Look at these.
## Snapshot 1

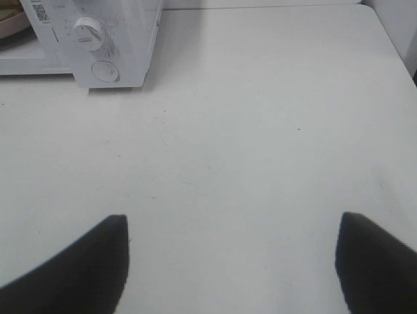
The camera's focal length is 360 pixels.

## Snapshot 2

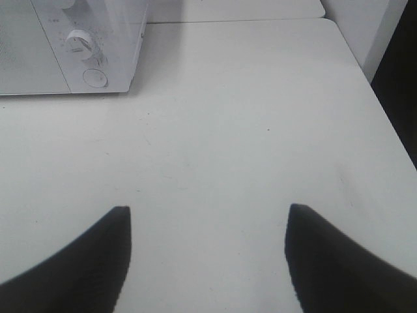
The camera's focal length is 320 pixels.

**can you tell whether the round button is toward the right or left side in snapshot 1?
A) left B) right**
A

